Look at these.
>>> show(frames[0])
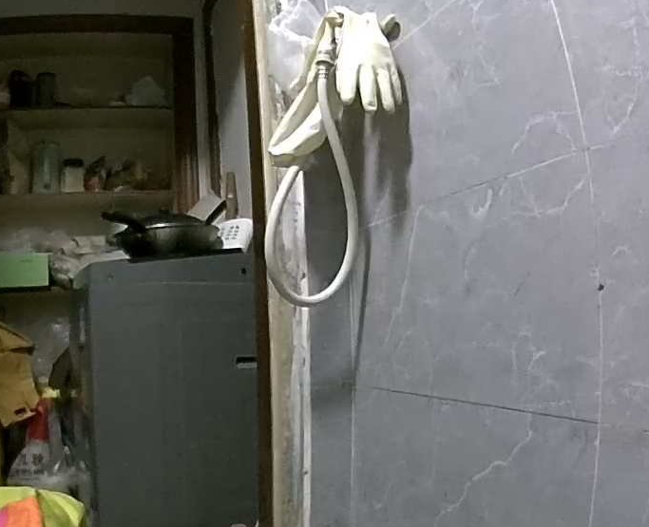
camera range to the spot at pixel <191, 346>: 1.36 meters
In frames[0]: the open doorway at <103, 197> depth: 2.17 meters
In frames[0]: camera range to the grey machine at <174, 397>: 1.32 meters
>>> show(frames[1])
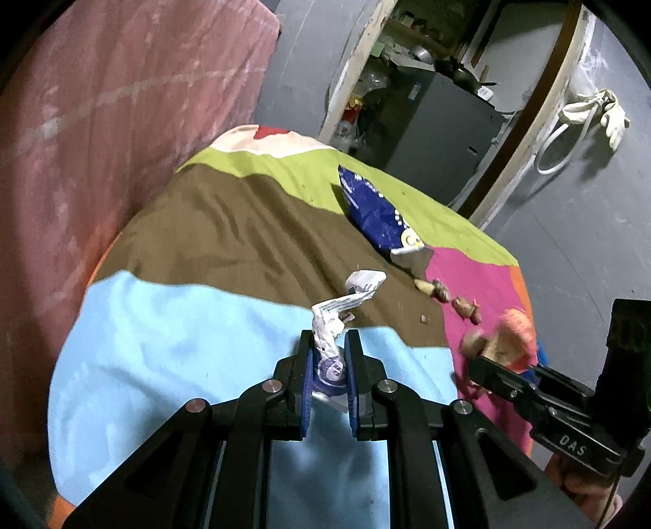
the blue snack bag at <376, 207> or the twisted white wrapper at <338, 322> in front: The twisted white wrapper
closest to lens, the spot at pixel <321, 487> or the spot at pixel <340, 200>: The spot at pixel <321, 487>
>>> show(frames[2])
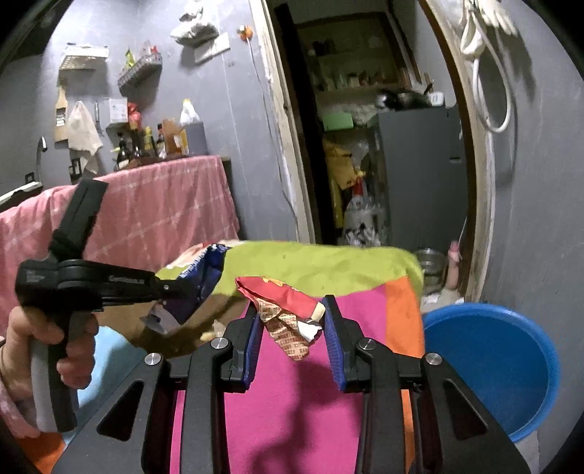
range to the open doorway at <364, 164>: 1.51 meters
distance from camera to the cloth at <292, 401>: 0.13 meters
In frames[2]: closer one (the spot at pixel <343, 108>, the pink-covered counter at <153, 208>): The pink-covered counter at <153, 208>
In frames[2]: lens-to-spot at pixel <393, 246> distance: 1.08 meters
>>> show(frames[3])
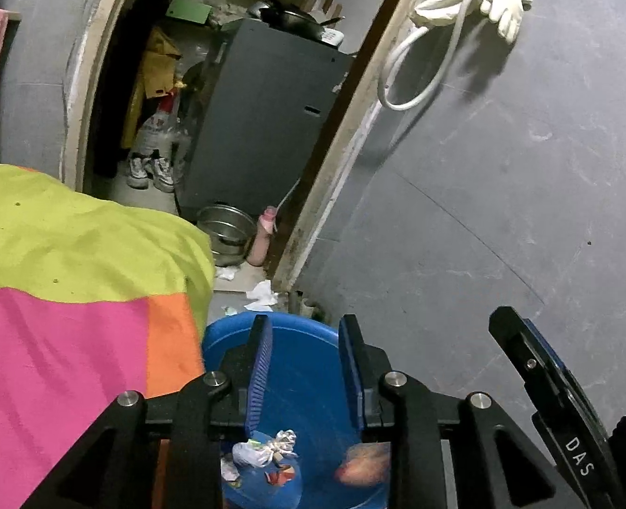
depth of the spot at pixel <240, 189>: 1.09 meters
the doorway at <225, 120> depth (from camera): 0.90 meters
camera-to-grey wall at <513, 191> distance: 0.47 meters
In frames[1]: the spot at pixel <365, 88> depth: 1.31 meters
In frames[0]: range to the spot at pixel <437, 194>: 0.86 meters
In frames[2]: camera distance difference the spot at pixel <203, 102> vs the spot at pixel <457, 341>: 0.43 meters
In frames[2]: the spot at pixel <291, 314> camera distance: 0.11 meters
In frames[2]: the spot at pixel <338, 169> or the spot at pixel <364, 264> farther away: The spot at pixel <338, 169>
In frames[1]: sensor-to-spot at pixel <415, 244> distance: 0.22 meters
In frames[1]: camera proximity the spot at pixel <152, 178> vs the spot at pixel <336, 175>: The spot at pixel <152, 178>
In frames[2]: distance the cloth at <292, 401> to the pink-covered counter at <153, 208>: 0.49 meters
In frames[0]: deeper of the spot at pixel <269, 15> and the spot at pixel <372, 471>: The spot at pixel <269, 15>
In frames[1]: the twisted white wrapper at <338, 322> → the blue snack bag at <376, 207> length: 0.16 meters
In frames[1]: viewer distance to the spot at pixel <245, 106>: 0.41 meters
